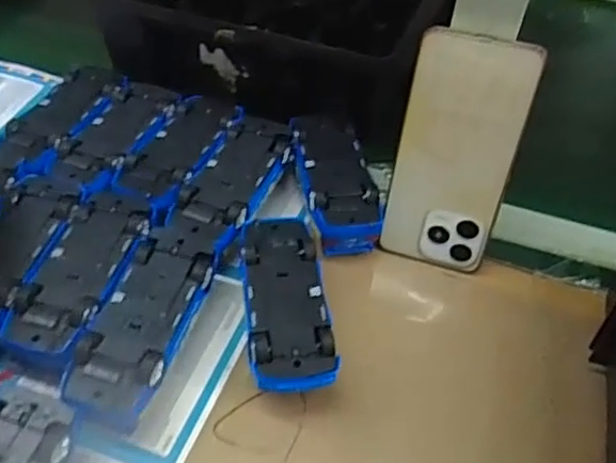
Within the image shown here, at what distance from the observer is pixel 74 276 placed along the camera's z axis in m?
0.406

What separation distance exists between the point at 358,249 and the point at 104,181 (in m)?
0.192

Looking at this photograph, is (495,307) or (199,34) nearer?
(495,307)

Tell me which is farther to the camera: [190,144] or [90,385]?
[190,144]

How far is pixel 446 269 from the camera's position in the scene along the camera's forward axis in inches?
18.74

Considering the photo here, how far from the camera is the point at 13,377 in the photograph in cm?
40.2

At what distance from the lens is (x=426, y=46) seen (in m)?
0.408

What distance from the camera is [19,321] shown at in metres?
0.384

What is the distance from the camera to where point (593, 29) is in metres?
1.215

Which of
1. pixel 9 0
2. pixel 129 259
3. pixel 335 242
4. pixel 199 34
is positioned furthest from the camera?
pixel 9 0

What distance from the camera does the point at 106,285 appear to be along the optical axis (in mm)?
402

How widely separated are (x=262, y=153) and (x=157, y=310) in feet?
0.521

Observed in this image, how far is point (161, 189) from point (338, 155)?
0.452 feet

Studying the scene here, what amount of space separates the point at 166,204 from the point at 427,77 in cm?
20.0

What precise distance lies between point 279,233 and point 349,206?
0.058 m

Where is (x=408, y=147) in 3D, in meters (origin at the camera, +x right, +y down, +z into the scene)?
(0.069, -0.058, 0.443)

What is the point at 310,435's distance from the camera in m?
0.386

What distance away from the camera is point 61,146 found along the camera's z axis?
1.615 ft

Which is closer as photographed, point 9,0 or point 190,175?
point 190,175

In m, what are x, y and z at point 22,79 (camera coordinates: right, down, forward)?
(-0.275, -0.147, 0.618)

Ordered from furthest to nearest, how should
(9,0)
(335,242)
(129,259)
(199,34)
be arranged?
(9,0)
(199,34)
(335,242)
(129,259)

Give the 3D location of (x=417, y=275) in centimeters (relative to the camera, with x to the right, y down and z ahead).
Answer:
(8.1, 3.3, 47.2)

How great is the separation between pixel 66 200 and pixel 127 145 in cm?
7.1
